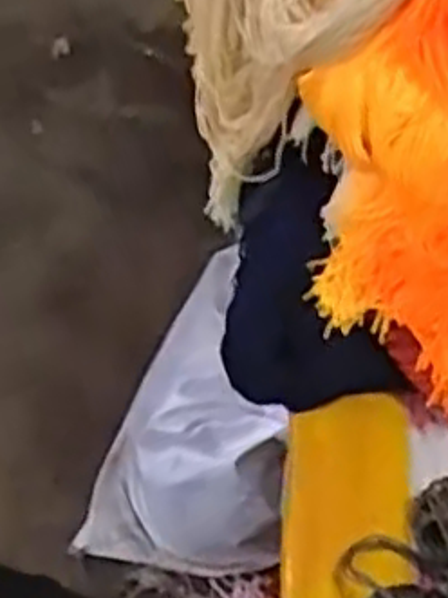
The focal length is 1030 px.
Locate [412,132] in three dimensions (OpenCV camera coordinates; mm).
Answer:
(95, -82, 530)

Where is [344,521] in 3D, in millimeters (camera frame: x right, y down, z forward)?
(63, 117, 534)

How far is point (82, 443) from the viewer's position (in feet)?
4.294

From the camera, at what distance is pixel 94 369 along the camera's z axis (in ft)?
4.378

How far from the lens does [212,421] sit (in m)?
1.064

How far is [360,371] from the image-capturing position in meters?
0.568

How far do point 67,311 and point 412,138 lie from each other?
34.07 inches

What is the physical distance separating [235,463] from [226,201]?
0.410 metres

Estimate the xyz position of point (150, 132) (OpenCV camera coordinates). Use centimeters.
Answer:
(-11.4, -25.9, 170.1)

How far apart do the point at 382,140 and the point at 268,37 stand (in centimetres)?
10.3

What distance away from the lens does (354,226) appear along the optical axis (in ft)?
1.867

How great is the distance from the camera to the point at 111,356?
1331mm

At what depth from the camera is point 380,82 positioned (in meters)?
0.541

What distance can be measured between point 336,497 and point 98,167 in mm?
1301

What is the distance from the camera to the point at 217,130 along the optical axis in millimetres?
659

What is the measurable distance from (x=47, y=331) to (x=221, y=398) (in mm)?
357

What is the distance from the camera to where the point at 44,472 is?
1307mm
